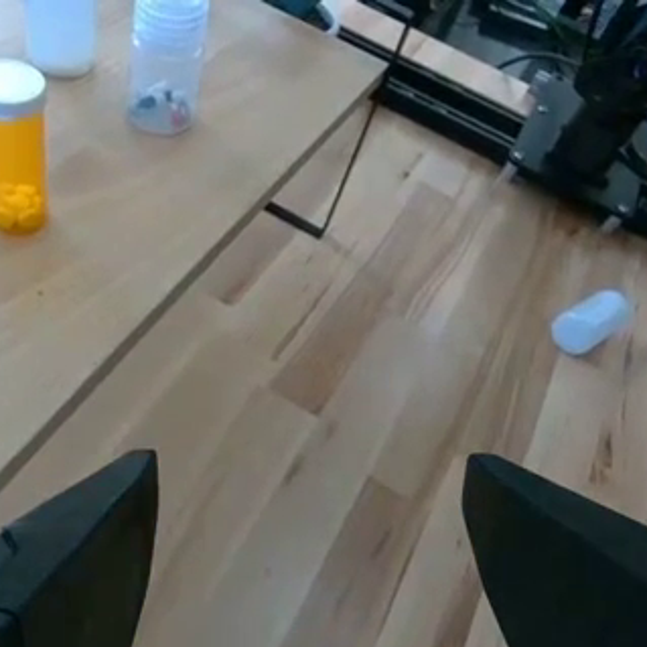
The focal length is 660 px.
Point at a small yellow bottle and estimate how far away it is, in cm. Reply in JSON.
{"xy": [5, 84], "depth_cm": 21.9}
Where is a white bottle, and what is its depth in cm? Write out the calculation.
Position in the image: (599, 315)
Endpoints: (558, 343), (625, 298)
Size in pixels = √((625 − 558)² + (343 − 298)²) = 81 px
Physical size ≈ 6.5 cm
Depth = focal length × physical size / size in pixels = 660 × 6.5 / 81 = 53.0 cm
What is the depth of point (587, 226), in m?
0.611
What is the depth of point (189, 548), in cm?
35.2
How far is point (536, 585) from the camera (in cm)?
8.5
